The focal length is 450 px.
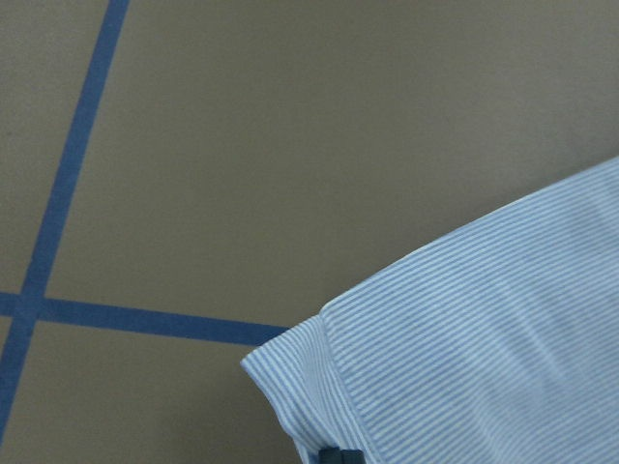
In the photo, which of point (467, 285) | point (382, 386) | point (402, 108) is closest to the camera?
point (382, 386)

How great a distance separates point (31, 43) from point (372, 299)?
0.221 m

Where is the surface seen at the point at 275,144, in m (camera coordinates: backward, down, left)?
(-0.237, -0.048, 0.018)

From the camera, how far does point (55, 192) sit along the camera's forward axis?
0.714 ft

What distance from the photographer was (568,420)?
0.210m

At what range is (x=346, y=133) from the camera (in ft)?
0.799

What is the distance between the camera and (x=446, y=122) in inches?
9.94

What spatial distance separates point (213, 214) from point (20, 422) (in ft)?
0.404

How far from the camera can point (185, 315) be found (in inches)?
8.27

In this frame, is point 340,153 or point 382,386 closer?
point 382,386

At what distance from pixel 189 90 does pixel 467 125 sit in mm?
154

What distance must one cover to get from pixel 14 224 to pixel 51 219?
1.7 centimetres

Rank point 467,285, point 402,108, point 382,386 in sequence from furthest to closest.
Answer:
point 402,108
point 467,285
point 382,386

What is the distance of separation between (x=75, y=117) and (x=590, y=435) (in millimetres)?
294

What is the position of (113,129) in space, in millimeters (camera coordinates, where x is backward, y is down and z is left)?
(-229, -54, 100)

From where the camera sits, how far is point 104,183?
0.222m

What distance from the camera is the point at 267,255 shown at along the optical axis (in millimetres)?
222

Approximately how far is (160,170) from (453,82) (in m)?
0.171

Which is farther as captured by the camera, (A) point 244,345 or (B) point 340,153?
(B) point 340,153

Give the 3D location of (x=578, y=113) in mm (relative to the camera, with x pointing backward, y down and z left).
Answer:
(-265, -72, -159)

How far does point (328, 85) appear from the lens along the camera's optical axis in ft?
0.819

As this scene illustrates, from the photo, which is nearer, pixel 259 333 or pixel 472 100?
pixel 259 333

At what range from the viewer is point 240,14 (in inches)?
10.01
